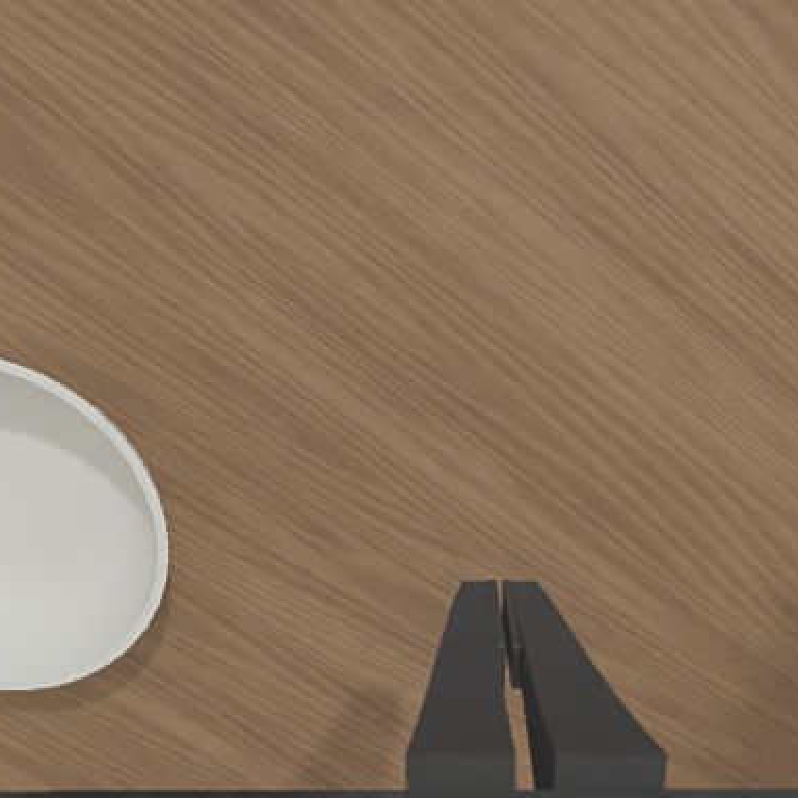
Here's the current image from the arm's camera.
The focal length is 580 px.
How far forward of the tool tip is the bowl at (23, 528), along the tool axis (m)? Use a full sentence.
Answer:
The remaining forward travel before the fingers are even with the bowl at (23, 528) is 0.057 meters.
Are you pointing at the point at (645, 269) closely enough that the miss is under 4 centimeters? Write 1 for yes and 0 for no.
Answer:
0
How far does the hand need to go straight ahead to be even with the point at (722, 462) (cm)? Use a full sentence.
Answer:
Only counting the approach direction, the point at (722, 462) is forward of the fingertip plane by 6.6 centimeters.
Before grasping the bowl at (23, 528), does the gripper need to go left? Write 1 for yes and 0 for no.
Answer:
1
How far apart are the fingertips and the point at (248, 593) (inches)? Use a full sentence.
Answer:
From the fingertips, the distance to the point at (248, 593) comes to 4.2 inches.
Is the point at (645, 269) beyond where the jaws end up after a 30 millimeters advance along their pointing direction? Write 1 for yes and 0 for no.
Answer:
1
